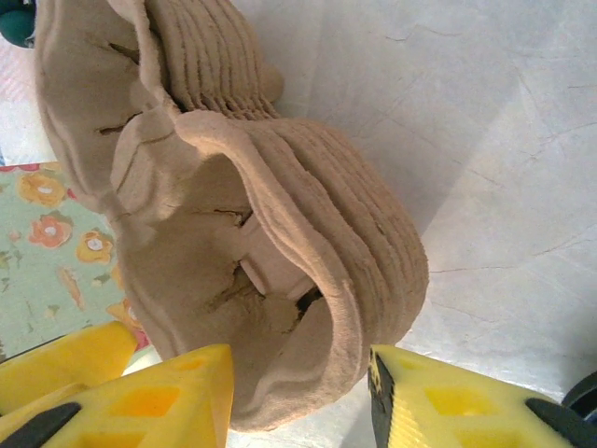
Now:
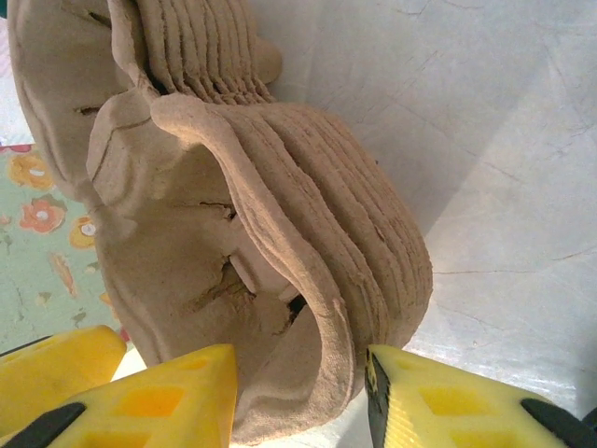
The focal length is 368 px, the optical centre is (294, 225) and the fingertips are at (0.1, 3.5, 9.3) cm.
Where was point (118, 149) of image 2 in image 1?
[143, 161]
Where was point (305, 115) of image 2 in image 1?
[309, 128]
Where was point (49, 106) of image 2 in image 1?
[72, 128]
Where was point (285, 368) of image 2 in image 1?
[298, 354]
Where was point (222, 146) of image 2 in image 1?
[242, 152]
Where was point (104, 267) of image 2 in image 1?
[124, 272]
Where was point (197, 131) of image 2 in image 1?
[218, 141]
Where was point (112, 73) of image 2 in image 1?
[127, 97]
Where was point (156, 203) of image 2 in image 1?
[175, 210]
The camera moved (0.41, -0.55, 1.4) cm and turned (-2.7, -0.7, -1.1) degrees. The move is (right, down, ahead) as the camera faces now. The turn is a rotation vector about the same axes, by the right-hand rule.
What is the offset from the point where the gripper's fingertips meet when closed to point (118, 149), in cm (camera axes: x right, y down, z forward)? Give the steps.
In image 1: (143, 161)
Lens distortion: small
Without the rotation = (143, 161) rotated by (2.7, 0.7, 1.1) degrees = (148, 140)
Disparity in x = 148 - 118 = 30 px
Pixels from centre = 148 - 294 = -146 px
Depth = (focal length * move right - pixels from centre * move ahead) / disparity = (368 * 0.41 - (-146) * 1.4) / 30 = (150.88 - (-204.4)) / 30 = 355.28 / 30 = 11.8 cm
Right of the camera = (x - centre x) * depth / focal length = (118 - 294) * 11.8 / 368 = -5.6 cm
Down from the camera = (y - centre y) * depth / focal length = (149 - 225) * 11.8 / 368 = -2.4 cm
Offset = (right, down, depth) - fingertips = (-5.6, -2.4, 11.8) - (0.1, 3.5, 9.3) = (-5.7, -5.9, 2.5) cm
Would the fingertips close on that exact spot? no
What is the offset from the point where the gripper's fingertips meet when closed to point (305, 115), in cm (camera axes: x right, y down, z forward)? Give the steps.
In image 1: (309, 128)
Lens distortion: small
Without the rotation = (309, 128) rotated by (2.7, 0.7, 1.1) degrees = (316, 109)
Disparity in x = 316 - 305 = 11 px
Pixels from centre = 316 - 294 = 22 px
Depth = (focal length * move right - pixels from centre * move ahead) / disparity = (368 * 0.41 - 22 * 1.4) / 11 = (150.88 - 30.8) / 11 = 120.08 / 11 = 10.9 cm
Right of the camera = (x - centre x) * depth / focal length = (305 - 294) * 10.9 / 368 = 0.3 cm
Down from the camera = (y - centre y) * depth / focal length = (115 - 225) * 10.9 / 368 = -3.3 cm
Offset = (right, down, depth) - fingertips = (0.3, -3.3, 10.9) - (0.1, 3.5, 9.3) = (0.2, -6.8, 1.6) cm
Would the fingertips close on that exact spot? no
